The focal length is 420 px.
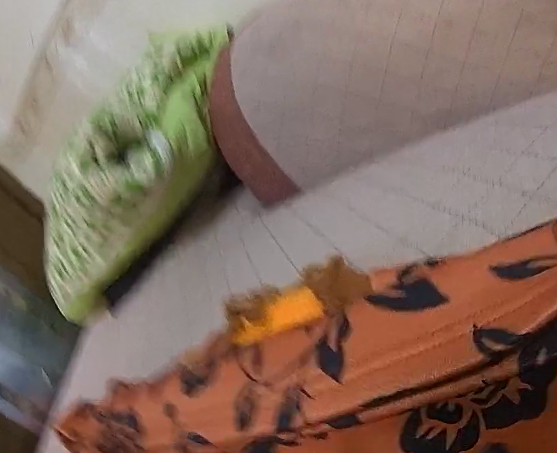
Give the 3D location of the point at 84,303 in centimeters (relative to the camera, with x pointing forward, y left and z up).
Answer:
(72.0, 36.5, -11.7)

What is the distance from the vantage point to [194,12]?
2.418 feet

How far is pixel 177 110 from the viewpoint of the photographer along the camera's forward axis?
1.783ft

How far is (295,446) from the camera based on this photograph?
0.176 meters

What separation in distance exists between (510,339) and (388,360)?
4.8cm

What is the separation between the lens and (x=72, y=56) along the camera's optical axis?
890mm

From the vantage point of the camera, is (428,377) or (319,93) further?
(319,93)

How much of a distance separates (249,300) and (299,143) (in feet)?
0.692

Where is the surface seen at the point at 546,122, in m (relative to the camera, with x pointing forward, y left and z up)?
(0.269, -0.193, 0.092)

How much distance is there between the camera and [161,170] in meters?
0.476

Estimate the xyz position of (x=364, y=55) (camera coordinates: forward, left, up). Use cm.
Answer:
(38.4, -7.3, 17.0)

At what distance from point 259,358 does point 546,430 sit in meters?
0.141

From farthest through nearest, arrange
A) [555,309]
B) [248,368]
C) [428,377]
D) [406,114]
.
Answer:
[406,114] > [248,368] > [428,377] > [555,309]

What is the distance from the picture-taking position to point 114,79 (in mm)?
907

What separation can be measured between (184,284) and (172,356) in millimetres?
130

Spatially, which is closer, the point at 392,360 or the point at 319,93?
the point at 392,360

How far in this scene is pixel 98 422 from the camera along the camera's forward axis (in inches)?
12.19

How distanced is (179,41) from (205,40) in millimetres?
45

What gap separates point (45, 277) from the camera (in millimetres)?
1143

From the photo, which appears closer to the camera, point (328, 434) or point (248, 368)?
point (328, 434)

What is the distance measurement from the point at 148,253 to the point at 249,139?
26.5 cm

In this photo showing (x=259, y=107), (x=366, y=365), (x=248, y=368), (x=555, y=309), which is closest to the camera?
(x=555, y=309)

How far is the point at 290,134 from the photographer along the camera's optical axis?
1.537ft
